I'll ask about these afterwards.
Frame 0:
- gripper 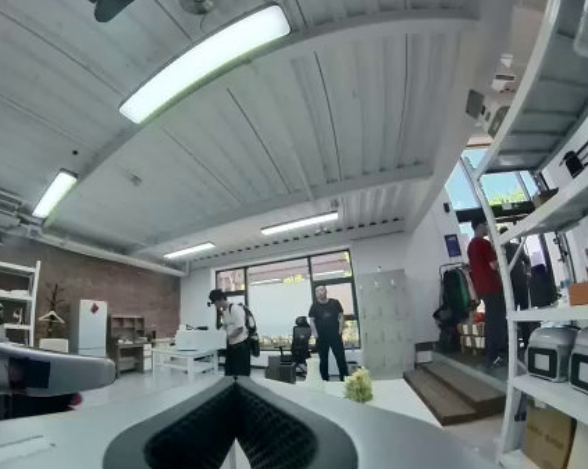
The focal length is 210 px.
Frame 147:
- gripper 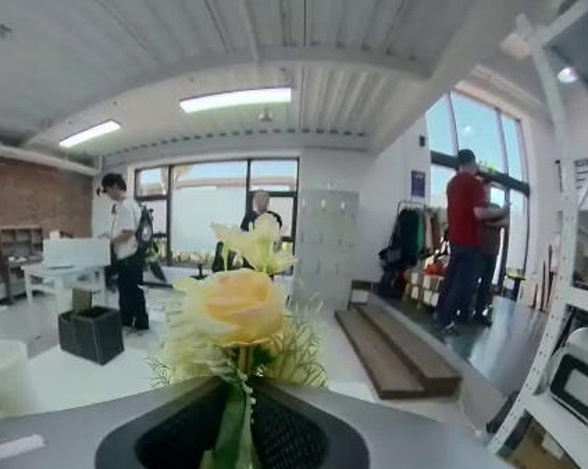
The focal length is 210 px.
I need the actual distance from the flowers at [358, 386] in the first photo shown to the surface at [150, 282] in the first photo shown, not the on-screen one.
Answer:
16.6 ft.
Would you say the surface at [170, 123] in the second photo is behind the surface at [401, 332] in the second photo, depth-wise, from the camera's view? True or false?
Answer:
True.
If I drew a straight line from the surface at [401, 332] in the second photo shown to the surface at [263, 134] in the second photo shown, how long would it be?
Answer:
11.4 ft.
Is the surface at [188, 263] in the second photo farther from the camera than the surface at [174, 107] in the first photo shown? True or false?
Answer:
True.
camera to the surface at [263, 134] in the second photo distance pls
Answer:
11.5 ft.
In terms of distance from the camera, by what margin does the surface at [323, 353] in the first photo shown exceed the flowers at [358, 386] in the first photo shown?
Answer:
6.9 ft.
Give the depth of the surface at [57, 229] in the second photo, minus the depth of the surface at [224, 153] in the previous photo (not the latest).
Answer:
1.1 ft.
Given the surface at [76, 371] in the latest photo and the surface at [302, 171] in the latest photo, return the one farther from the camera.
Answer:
The surface at [302, 171] in the latest photo.
